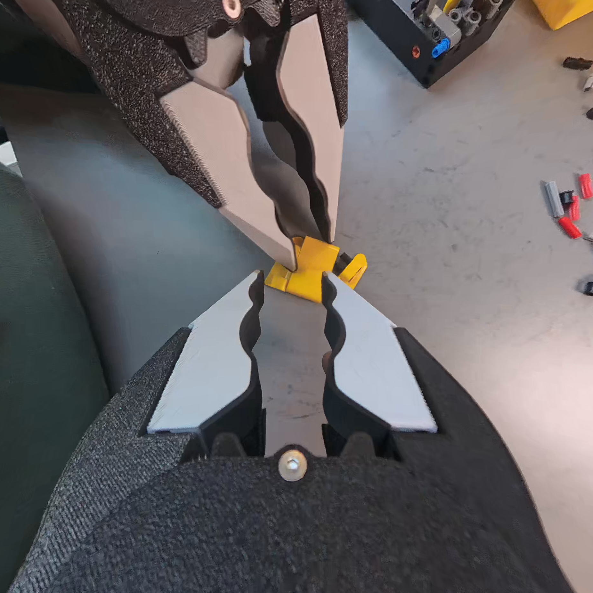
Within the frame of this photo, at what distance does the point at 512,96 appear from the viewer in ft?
0.60

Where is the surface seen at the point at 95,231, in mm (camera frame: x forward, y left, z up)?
(179, 140, 45)

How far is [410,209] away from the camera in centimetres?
17.8

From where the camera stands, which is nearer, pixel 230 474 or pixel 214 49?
pixel 230 474

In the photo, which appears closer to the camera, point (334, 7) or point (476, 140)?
point (334, 7)

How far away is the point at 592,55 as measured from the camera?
0.18 meters

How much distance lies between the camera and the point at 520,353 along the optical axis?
0.17 m

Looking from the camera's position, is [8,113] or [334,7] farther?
[8,113]

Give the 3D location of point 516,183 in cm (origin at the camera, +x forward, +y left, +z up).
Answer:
(17.8, -15.1, 7.6)

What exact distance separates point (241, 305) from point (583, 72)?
11.17 inches

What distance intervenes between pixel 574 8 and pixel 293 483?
0.30 meters

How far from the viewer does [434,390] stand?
0.234 ft

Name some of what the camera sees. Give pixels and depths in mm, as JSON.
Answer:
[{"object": "assembly", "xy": [307, 280], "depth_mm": 168}]

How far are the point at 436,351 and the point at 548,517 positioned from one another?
123 millimetres

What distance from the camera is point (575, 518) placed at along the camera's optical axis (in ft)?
0.53

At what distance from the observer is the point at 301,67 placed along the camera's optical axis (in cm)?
10.5

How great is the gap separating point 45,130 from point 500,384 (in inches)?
14.11

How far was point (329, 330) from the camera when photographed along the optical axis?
11.1 centimetres
